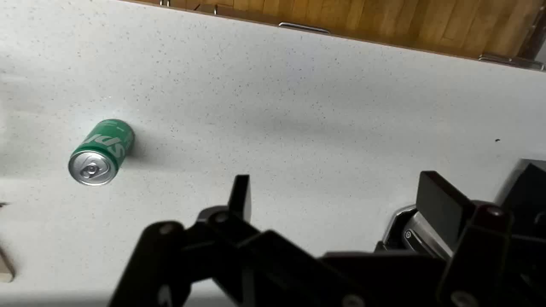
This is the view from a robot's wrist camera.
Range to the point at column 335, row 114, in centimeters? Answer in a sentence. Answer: In camera coordinates, the point at column 335, row 114 has a depth of 53.2cm.
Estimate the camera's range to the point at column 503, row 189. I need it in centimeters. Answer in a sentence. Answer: The estimated depth of the point at column 503, row 189 from the camera is 68.5cm.
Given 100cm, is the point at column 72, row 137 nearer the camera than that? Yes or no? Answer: Yes.
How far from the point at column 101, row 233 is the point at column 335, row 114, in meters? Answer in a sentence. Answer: The direct distance between the point at column 335, row 114 and the point at column 101, row 233 works out to 0.471m.
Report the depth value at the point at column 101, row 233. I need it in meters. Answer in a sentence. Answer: In this image, the depth of the point at column 101, row 233 is roughly 0.566m.
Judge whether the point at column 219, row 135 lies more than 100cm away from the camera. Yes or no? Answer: No.
